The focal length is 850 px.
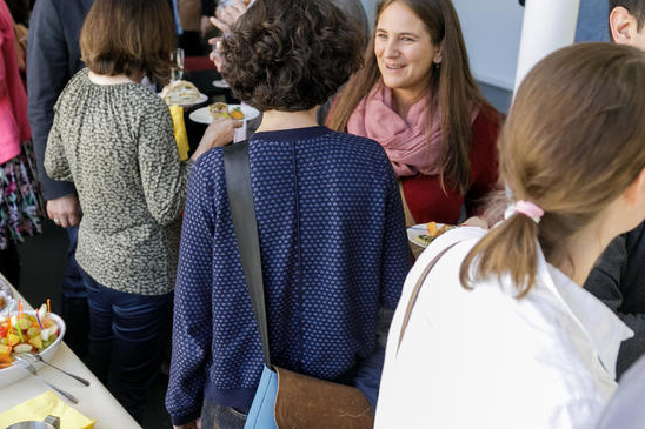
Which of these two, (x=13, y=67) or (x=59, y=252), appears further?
(x=59, y=252)

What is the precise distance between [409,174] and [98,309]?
1.00 metres

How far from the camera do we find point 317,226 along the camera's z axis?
1.66 meters

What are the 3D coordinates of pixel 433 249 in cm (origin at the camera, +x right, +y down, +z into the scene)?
(14, 4, 111)

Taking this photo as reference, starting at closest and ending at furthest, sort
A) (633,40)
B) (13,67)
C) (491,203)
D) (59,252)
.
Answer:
1. (633,40)
2. (491,203)
3. (13,67)
4. (59,252)

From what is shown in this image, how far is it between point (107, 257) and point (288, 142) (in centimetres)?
92

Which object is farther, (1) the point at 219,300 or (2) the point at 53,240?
(2) the point at 53,240

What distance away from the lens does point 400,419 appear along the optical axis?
1.10m

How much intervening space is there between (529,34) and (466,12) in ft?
20.4

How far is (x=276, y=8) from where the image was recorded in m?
1.68

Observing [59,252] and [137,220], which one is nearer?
[137,220]

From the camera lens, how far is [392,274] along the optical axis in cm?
173

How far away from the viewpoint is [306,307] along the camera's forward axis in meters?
1.71

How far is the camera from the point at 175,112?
2.46m

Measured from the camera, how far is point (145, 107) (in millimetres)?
2206

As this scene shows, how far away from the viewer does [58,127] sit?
237 cm

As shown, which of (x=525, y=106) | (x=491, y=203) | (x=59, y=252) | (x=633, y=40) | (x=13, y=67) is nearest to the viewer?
(x=525, y=106)

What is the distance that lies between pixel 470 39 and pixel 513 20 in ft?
1.77

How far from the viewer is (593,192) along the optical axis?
967 millimetres

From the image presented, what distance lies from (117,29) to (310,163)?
831 millimetres

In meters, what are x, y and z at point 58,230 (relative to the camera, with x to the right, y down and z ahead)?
(-1.39, 0.09, 4.43)

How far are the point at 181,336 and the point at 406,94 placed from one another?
0.99 m

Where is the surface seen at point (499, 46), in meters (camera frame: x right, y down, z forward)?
(1.67, -1.59, 8.11)
